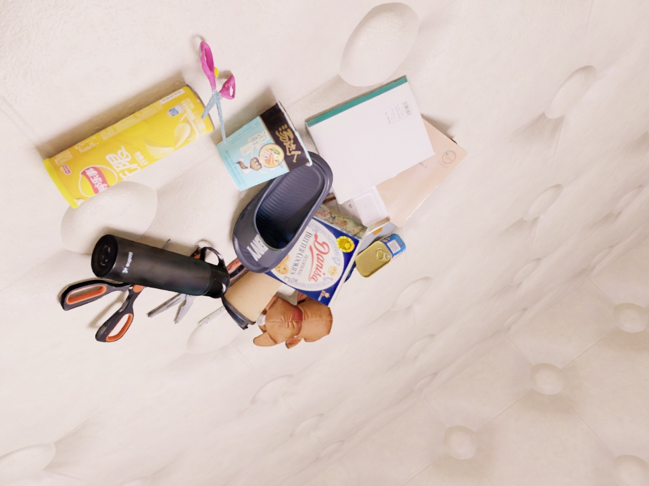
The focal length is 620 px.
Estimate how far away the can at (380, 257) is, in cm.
143.9
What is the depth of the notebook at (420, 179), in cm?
124.3
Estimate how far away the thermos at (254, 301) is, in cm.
124.5
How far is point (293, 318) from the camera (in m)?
1.340
